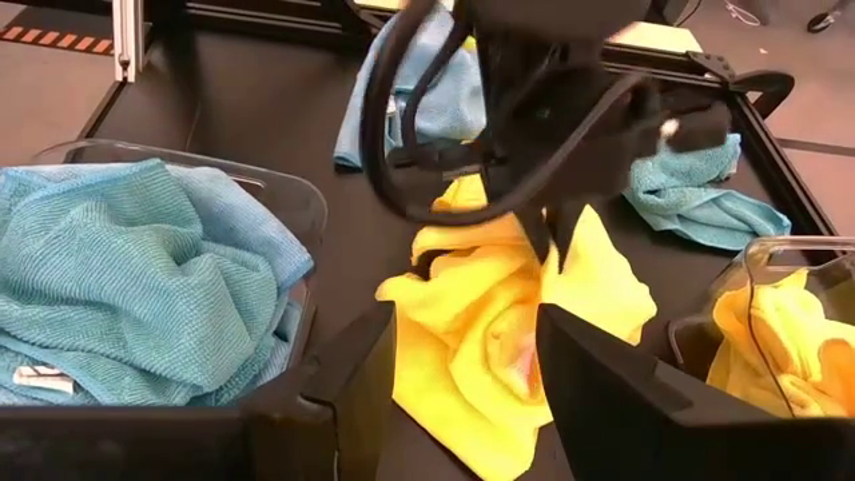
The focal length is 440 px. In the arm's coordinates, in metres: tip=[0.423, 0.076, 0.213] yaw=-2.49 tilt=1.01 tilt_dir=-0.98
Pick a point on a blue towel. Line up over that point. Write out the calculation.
Blue towel: pixel (449, 118)
Going straight down, the gripper lands at: (413, 473)
Offset right in the picture ≈ 0.023 m
Offset up in the picture ≈ 0.293 m
Picture right, in the arm's axes = (cos(yaw), sin(yaw)) = (cos(-2.49), sin(-2.49)) = (-0.795, -0.606)
Picture up, in the arm's axes = (-sin(yaw), cos(yaw)) = (0.606, -0.795)
Move = offset right × picture right + offset up × picture up = 0.023 × (-0.795, -0.606) + 0.293 × (0.606, -0.795) = (0.159, -0.247) m
Goal = tip + move = (0.423, 0.076) + (0.159, -0.247) = (0.582, -0.171) m
Length of the move = √(0.159² + (-0.247)²) = 0.294 m
Lined up already (within 0.02 m)? 0.294 ≥ 0.02, so no
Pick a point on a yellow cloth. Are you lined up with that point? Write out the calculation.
Yellow cloth: pixel (468, 373)
Going straight down, the gripper lands at: (413, 473)
Offset right in the picture ≈ 0.033 m
Offset up in the picture ≈ 0.054 m
Picture right, in the arm's axes = (cos(yaw), sin(yaw)) = (cos(-2.49), sin(-2.49)) = (-0.795, -0.606)
Picture up, in the arm's axes = (-sin(yaw), cos(yaw)) = (0.606, -0.795)
Move = offset right × picture right + offset up × picture up = 0.033 × (-0.795, -0.606) + 0.054 × (0.606, -0.795) = (0.006, -0.063) m
Goal = tip + move = (0.423, 0.076) + (0.006, -0.063) = (0.429, 0.013) m
Length of the move = √(0.006² + (-0.063)²) = 0.063 m
Lined up (within 0.02 m)? 0.063 ≥ 0.02, so no
